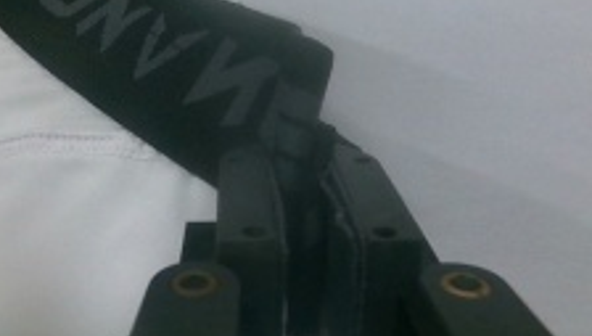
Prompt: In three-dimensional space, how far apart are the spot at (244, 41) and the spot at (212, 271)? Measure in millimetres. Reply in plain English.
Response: The distance of the spot at (244, 41) from the spot at (212, 271) is about 71 millimetres.

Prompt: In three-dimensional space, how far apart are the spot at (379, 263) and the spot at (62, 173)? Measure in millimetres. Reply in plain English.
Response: The distance of the spot at (379, 263) from the spot at (62, 173) is about 86 millimetres.

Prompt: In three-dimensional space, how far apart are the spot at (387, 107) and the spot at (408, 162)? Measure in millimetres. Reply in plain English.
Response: The distance of the spot at (387, 107) from the spot at (408, 162) is about 14 millimetres.

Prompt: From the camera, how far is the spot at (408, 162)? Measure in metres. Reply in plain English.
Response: The estimated depth of the spot at (408, 162) from the camera is 0.122 metres.

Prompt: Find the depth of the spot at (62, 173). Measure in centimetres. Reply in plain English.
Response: Looking through the camera, the spot at (62, 173) is about 13.1 centimetres away.

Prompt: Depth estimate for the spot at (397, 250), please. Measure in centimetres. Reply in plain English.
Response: From the viewpoint of this photo, the spot at (397, 250) is 7.6 centimetres away.

